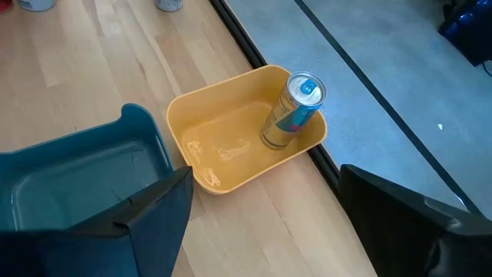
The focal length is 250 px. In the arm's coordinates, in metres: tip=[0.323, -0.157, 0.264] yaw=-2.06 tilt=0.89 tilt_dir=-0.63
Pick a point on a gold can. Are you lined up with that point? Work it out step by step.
Gold can: at (294, 109)
Going straight down, the gripper lands at: (219, 248)
Offset right in the image: about 0.077 m
Offset up in the image: about 0.150 m
Image right, in the arm's axes = (cos(yaw), sin(yaw)) = (cos(-2.06), sin(-2.06)) = (-0.470, -0.883)
Image up, in the arm's axes = (-sin(yaw), cos(yaw)) = (0.883, -0.470)
Move = offset right * image right + offset up * image up = 0.077 * (-0.470, -0.883) + 0.150 * (0.883, -0.470) = (0.096, -0.138) m
Goal = tip + move = (0.323, -0.157) + (0.096, -0.138) = (0.419, -0.295) m
Length of the move = sqrt(0.096^2 + (-0.138)^2) = 0.168 m
Lined up (within 0.02 m)? 0.168 >= 0.02, so no
